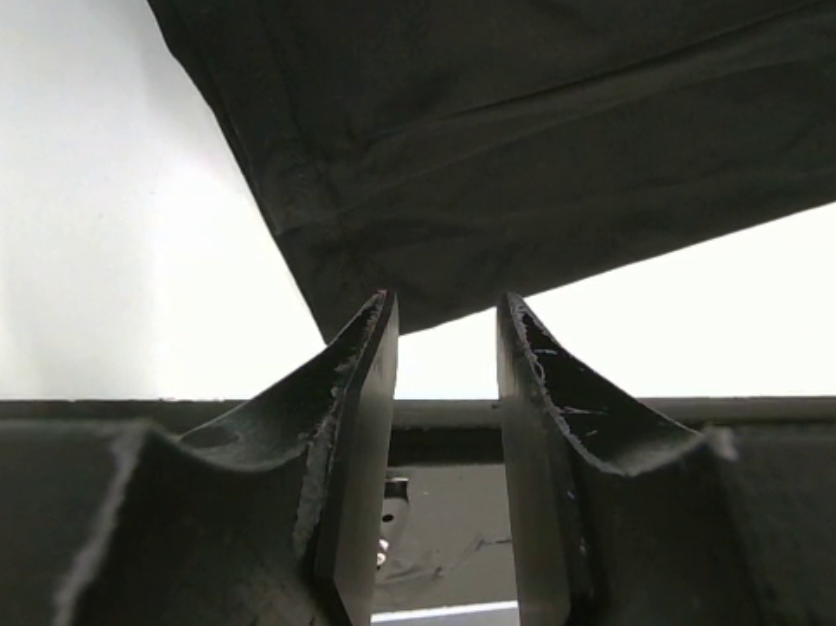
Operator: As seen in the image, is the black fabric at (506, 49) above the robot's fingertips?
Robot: yes
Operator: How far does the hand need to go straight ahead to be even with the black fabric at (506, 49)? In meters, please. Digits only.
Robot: 0.096
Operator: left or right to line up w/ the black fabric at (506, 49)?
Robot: right
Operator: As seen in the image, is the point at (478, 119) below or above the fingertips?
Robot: above
